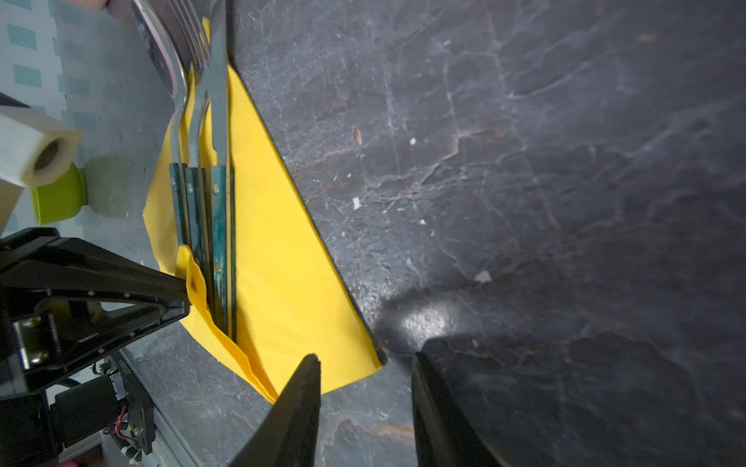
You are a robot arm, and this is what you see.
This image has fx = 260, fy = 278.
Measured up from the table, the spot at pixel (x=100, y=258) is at 50 millimetres.
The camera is 85 millimetres above the table.
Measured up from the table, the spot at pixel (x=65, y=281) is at 68 millimetres.
